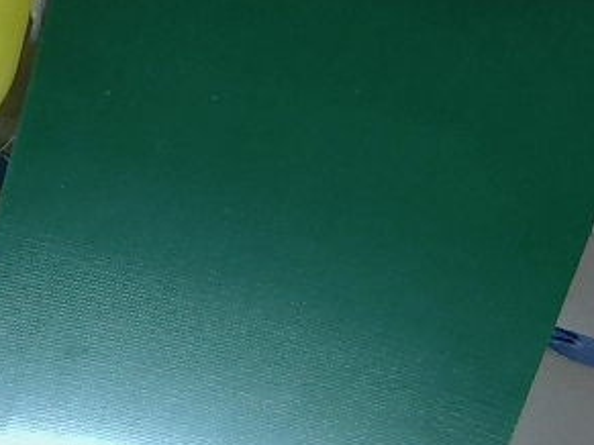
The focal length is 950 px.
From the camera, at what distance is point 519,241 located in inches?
9.87

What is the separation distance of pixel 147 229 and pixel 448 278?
79 millimetres

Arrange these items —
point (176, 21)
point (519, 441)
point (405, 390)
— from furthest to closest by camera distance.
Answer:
point (519, 441)
point (405, 390)
point (176, 21)

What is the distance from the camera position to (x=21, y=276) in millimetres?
239

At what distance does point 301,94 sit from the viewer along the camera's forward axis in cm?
23.9

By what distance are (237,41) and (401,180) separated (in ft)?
0.177

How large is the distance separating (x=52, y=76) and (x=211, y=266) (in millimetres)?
62

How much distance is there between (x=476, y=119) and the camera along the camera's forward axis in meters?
0.244

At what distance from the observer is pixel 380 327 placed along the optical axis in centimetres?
25.1

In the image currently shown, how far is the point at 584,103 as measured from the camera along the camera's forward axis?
9.67 inches

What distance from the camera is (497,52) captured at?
9.51 inches

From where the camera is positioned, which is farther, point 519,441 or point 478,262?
point 519,441

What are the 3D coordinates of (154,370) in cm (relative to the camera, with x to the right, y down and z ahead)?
(-3.8, 3.9, 24.7)

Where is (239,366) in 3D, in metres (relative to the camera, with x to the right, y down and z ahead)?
(-0.015, 0.038, 0.250)

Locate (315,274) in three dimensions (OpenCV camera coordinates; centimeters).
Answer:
(0.5, 1.4, 24.7)

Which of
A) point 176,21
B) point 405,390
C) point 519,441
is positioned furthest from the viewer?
point 519,441

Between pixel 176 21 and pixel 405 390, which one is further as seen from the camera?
pixel 405 390

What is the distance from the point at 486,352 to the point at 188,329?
0.079 m

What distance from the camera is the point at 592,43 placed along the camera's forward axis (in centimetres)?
24.3

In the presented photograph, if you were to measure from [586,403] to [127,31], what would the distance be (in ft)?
0.688

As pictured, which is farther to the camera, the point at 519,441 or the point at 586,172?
the point at 519,441

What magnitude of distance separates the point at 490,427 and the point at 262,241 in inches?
3.15

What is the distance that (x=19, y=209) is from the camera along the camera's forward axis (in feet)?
0.775
